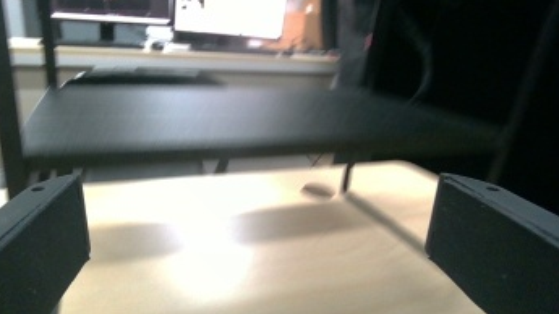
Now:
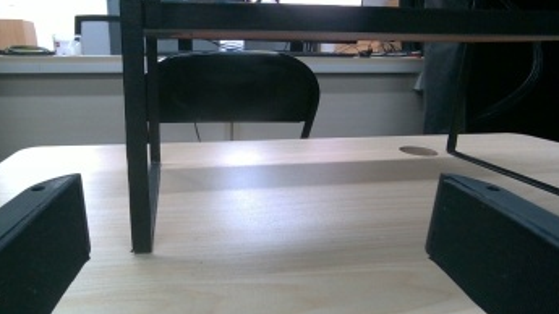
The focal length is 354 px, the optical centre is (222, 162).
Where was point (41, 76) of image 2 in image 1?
out of view
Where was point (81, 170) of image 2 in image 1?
out of view
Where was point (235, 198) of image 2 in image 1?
[155, 261]
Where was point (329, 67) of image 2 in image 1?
[253, 66]
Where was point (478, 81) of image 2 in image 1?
[381, 88]
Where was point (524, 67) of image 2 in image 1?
[416, 78]
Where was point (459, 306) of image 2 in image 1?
out of view
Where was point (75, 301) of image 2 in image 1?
out of view
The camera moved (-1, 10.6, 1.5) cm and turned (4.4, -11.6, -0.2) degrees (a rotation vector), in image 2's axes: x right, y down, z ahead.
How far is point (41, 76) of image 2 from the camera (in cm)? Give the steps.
In image 1: out of view, so can't triangulate
Estimated depth ≈ 136.6 cm
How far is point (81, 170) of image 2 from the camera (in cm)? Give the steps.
In image 1: out of view, so can't triangulate
Estimated depth ≈ 47.0 cm
